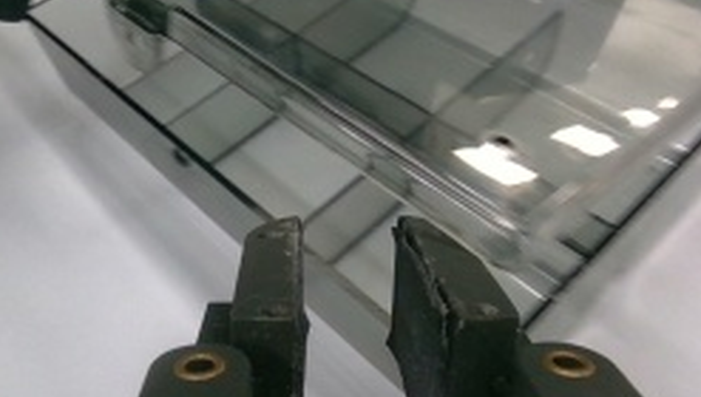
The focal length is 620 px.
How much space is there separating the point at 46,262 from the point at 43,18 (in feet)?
0.260

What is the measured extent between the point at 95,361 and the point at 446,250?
122 mm

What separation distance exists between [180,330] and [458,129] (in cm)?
10.6

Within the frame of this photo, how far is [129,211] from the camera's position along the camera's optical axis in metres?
0.198

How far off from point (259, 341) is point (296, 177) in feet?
0.426

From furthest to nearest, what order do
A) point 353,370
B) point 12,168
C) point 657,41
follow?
point 12,168 > point 657,41 > point 353,370

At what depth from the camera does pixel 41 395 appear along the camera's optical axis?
0.160 m

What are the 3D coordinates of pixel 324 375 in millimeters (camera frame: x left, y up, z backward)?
(7, -46, -156)

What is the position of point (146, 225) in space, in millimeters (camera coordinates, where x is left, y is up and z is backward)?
(65, -9, -194)

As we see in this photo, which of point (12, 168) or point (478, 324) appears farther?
point (12, 168)

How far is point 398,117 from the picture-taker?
0.183 metres

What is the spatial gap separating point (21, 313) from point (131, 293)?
0.035 metres

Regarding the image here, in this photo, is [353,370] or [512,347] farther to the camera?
[353,370]

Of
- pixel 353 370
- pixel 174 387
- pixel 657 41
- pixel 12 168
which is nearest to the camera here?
pixel 174 387

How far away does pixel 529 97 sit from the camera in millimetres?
208

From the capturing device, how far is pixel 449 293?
75 mm

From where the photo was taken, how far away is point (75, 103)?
23.5cm

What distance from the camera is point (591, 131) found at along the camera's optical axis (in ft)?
0.642

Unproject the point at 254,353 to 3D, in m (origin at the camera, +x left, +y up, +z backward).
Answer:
(0.011, -0.018, -0.070)

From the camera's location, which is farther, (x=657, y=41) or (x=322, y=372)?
(x=657, y=41)

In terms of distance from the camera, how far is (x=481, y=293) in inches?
2.98

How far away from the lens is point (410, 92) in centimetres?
21.7

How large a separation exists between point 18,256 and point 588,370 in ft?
0.593
